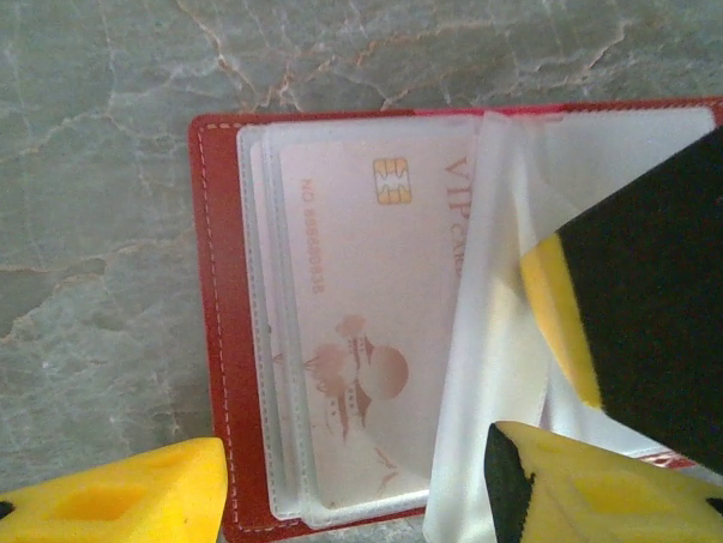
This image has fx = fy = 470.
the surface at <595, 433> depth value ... 4.9 inches
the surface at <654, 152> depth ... 5.2 inches
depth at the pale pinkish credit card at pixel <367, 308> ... 4.5 inches
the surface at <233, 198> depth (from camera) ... 4.5 inches
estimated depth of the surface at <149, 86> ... 4.6 inches
